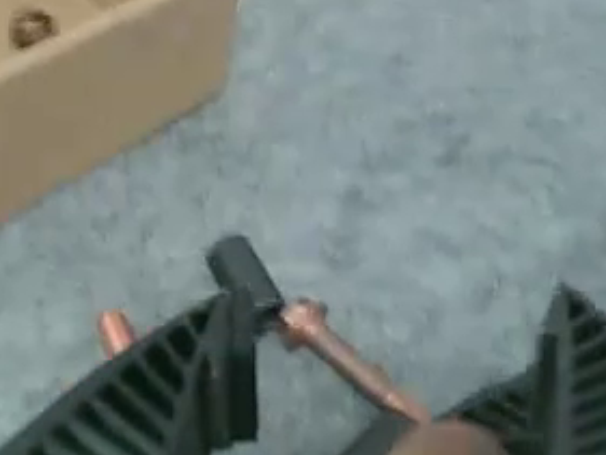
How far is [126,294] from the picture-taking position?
1.168ft

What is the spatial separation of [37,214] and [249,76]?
4.96 inches

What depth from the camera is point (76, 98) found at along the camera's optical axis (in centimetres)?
35.8

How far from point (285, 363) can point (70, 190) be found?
0.373 feet

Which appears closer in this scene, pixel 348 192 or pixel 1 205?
pixel 1 205

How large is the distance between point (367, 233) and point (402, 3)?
17.3 centimetres

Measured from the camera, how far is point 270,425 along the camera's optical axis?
0.328m

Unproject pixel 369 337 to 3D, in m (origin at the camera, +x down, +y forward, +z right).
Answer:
(0.040, 0.359, 0.024)

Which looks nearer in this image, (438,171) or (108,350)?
(108,350)

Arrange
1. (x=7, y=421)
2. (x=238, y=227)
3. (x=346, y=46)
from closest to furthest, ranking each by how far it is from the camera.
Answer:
(x=7, y=421), (x=238, y=227), (x=346, y=46)

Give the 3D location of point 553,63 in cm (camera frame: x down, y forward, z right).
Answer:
(-8.4, 49.3, 12.9)

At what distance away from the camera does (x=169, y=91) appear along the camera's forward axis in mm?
404

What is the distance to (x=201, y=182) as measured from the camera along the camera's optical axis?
401 millimetres

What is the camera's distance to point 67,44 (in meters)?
0.339

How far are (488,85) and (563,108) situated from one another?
38 millimetres

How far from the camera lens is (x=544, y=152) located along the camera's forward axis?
44.3 cm

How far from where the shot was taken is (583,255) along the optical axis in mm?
402

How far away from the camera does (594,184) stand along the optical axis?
433 millimetres

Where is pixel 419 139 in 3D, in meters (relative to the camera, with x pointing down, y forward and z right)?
(-0.040, 0.438, 0.053)

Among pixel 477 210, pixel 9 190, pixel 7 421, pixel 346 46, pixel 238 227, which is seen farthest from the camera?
pixel 346 46

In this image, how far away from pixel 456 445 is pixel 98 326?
210mm

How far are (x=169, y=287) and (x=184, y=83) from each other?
9.8 cm
